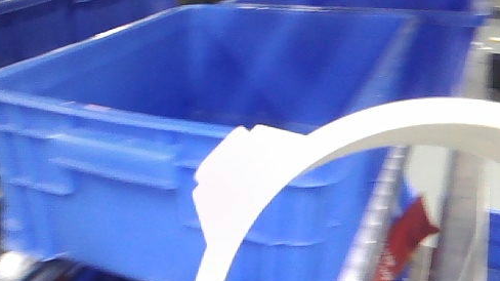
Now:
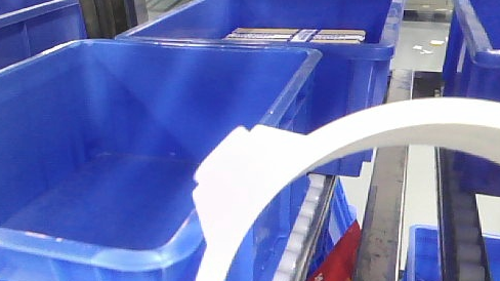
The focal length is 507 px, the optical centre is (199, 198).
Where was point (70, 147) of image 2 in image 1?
[172, 101]
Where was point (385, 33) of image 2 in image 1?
[473, 4]
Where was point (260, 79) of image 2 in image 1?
[356, 42]
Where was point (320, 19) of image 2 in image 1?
[398, 0]
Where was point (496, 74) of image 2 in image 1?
out of view
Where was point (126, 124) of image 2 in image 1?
[222, 84]
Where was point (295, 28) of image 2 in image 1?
[372, 7]
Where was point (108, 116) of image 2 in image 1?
[205, 76]
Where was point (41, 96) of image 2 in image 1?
[156, 52]
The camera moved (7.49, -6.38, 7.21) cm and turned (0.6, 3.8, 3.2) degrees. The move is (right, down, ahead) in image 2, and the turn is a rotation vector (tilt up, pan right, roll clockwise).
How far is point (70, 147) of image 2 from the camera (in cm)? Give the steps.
In image 1: (172, 101)
Lens distortion: small
With the camera's turn undone = (172, 101) rotated by (-0.6, -3.8, -3.2) degrees = (133, 109)
Disparity in x = 133 - 70 = 63 px
Pixels from centre = 133 - 199 = -66 px
Depth = (focal length · move right - pixels from centre · move ahead) / disparity = (507 · 7.49 - (-66) · 7.21) / 63 = (3797.43 - (-475.86)) / 63 = 4273.29 / 63 = 67.8 cm
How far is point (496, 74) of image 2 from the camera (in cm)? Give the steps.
In image 1: out of view, so can't triangulate
Depth by eye ≈ 55.2 cm
